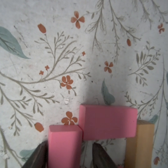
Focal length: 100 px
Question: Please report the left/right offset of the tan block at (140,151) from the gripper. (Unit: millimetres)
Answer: 76 millimetres right.

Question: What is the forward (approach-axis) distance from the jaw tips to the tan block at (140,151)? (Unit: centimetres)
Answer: Approximately 1.2 centimetres.

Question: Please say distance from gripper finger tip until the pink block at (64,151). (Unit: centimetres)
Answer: Approximately 1.3 centimetres.

